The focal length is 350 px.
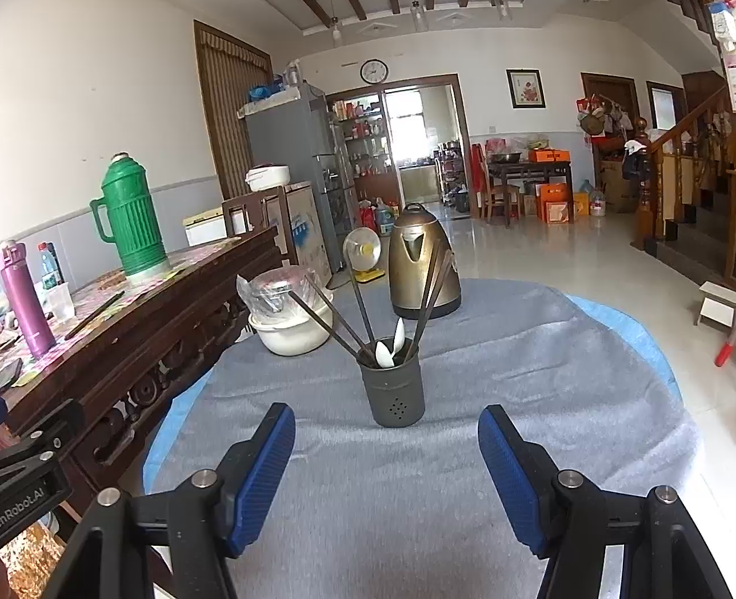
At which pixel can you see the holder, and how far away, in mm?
[394, 399], 432 mm

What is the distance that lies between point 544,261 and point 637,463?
2.683 meters

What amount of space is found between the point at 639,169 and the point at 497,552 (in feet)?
10.748

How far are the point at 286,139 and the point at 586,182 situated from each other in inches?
157.64

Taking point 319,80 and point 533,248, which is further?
point 319,80

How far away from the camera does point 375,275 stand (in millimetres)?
2979

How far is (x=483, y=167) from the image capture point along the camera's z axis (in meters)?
4.249

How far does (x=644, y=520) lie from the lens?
0.051 m

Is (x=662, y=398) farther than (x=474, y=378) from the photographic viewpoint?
No

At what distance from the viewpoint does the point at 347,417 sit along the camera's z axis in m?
0.492

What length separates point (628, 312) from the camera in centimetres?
164.6

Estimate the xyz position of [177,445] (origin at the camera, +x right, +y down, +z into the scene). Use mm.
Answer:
(-311, 231, 472)

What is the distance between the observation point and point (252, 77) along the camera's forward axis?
10.006 ft

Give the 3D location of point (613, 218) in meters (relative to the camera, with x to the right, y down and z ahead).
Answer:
(3.159, -1.097, 3.661)

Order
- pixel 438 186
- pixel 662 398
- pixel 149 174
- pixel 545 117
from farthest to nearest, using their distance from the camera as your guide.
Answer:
pixel 438 186, pixel 545 117, pixel 149 174, pixel 662 398

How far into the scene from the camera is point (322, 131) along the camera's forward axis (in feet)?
10.370

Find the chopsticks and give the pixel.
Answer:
[344,322]

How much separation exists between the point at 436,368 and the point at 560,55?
519.2 cm

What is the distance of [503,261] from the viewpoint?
2787 millimetres
